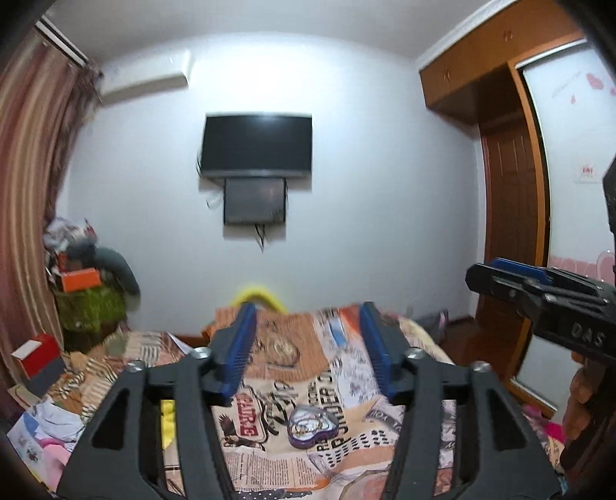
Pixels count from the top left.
> The purple heart-shaped jewelry box seen at (x=312, y=427) — depth, in m? No need to be exact. Reply in plain English.
The purple heart-shaped jewelry box seen at (x=312, y=427) lies at roughly 0.4 meters from the camera.
> Would the TV seen at (x=258, y=144) be farther from the viewpoint than point (x=411, y=85)?
nope
> Under 0.2 meters from the camera, point (x=274, y=446)?
nope
> Which one is closer to the lens, point (x=272, y=379) or point (x=405, y=268), in this image? Reply in plain English.
Out of point (x=272, y=379) and point (x=405, y=268), closest to the camera is point (x=272, y=379).
> Distance of point (x=201, y=293) from the lens, in m? No need to be exact. Reply in plain English.
The depth of point (x=201, y=293) is 1.5 meters.
